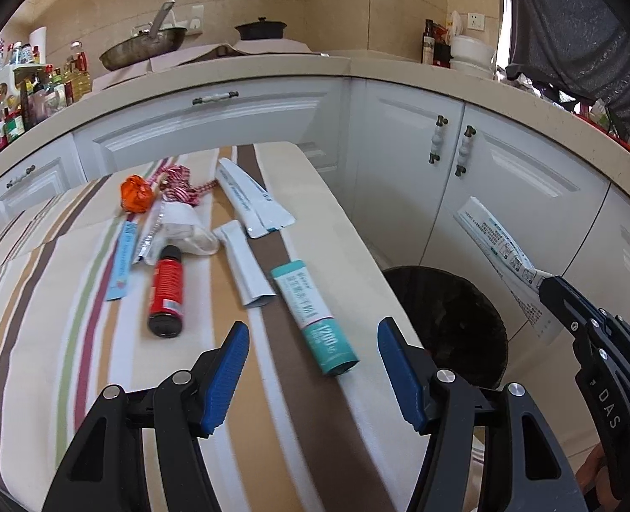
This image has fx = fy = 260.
Input: Who's farther from the camera here, the point at (278, 420) or the point at (235, 104)?
Output: The point at (235, 104)
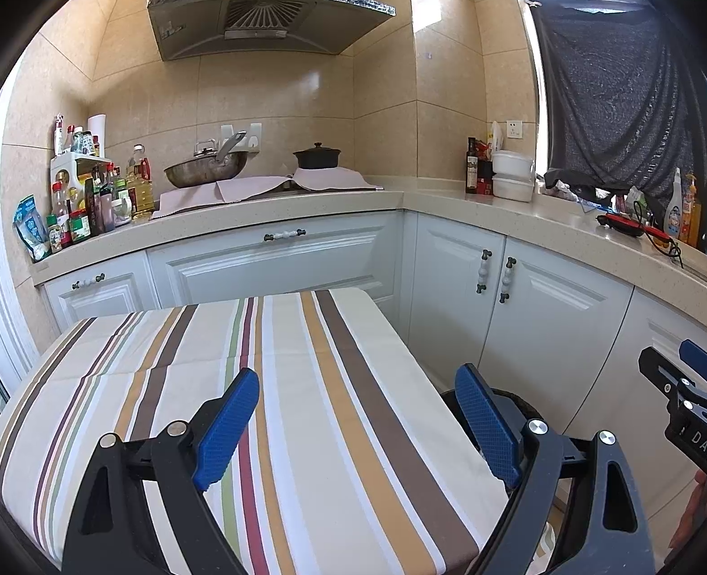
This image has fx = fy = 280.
Input: Who's farther from the camera here, the point at (566, 258) or the point at (378, 181)?
Output: The point at (378, 181)
